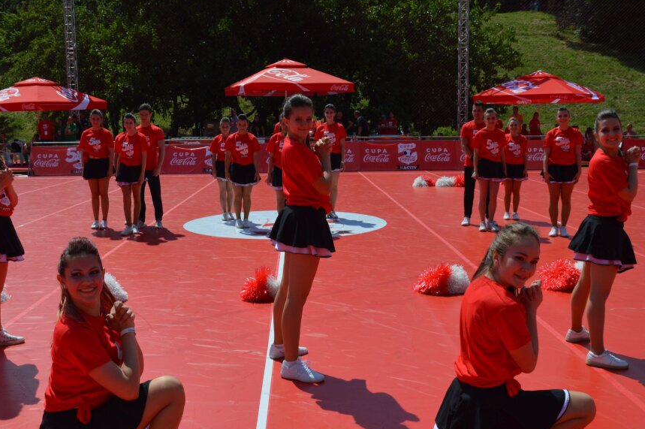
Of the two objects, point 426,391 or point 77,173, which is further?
point 77,173

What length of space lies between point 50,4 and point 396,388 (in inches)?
1591

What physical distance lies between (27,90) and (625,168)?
19.9m

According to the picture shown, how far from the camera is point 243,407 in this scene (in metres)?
4.66

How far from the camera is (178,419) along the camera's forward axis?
132 inches

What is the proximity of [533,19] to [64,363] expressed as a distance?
66803mm

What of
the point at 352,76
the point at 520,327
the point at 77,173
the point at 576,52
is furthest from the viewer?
the point at 576,52

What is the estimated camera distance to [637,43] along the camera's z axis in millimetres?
55553

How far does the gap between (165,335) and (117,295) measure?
104cm

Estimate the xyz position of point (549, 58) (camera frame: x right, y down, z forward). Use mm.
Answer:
(16274, -11215, 54516)

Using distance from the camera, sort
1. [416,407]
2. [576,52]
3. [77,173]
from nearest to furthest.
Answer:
[416,407] < [77,173] < [576,52]

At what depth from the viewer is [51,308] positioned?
23.4 ft

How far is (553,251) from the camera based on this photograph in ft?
32.8

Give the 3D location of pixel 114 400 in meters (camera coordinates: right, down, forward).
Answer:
(-0.95, 0.85, 3.30)

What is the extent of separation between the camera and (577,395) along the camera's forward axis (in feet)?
12.1

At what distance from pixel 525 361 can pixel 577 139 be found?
7.89 metres

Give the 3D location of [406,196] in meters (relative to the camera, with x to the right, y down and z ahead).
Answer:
(1.83, -0.39, 16.23)

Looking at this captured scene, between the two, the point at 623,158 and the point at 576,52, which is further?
the point at 576,52

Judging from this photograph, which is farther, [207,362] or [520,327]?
[207,362]

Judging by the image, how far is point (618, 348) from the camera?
235 inches

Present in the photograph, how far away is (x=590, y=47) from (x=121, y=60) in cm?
3883

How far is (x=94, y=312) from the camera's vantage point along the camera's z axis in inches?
130

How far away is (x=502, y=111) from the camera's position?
4415 centimetres
